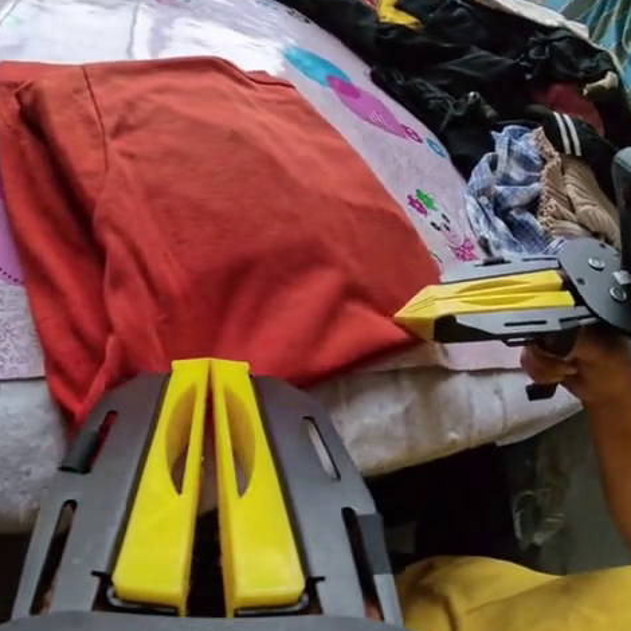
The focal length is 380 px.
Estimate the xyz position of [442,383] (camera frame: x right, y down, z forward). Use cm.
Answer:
(12.9, 6.3, 37.4)

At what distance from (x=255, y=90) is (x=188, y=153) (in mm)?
200

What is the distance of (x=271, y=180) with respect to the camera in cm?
30.9

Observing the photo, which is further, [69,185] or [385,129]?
[385,129]

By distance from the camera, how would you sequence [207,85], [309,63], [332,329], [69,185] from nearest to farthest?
[69,185] → [332,329] → [207,85] → [309,63]

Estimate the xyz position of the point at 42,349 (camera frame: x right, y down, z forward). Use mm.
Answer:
(-156, 16, 177)

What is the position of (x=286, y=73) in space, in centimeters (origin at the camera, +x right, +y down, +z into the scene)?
(-2.1, -40.2, 57.4)

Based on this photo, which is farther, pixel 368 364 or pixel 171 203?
pixel 368 364

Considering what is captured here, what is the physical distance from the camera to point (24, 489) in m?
0.141

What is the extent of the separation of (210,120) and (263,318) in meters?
0.191

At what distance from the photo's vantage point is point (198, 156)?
277 mm

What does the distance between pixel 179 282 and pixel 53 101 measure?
0.189 metres

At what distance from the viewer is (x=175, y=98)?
30.9cm

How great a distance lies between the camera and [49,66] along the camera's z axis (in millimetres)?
277

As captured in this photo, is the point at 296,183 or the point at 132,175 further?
the point at 296,183

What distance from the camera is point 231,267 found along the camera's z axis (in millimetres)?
253

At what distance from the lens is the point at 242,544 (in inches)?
2.50

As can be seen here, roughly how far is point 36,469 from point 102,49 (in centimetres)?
48.5

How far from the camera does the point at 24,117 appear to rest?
0.220 m

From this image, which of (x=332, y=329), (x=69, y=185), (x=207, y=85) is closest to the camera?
(x=69, y=185)

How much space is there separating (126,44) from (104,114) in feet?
0.835

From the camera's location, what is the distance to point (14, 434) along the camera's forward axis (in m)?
0.147

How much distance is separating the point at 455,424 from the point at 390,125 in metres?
0.556
